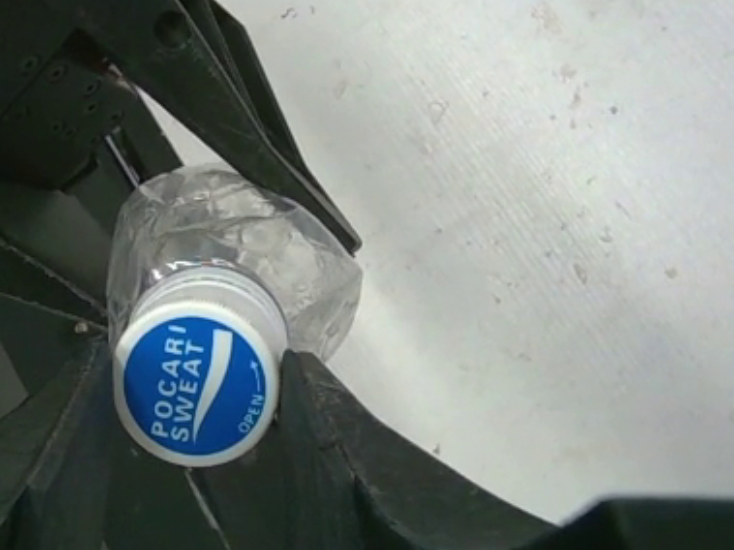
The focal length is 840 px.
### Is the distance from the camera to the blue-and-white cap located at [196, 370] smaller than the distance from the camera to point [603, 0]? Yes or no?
Yes

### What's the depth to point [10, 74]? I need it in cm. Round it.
~19 centimeters

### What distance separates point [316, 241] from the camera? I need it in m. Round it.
~0.20 meters

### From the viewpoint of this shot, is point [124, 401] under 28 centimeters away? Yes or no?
Yes

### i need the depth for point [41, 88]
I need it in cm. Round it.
~20 centimeters

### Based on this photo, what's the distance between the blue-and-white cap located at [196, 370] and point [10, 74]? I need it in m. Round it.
~0.10 meters

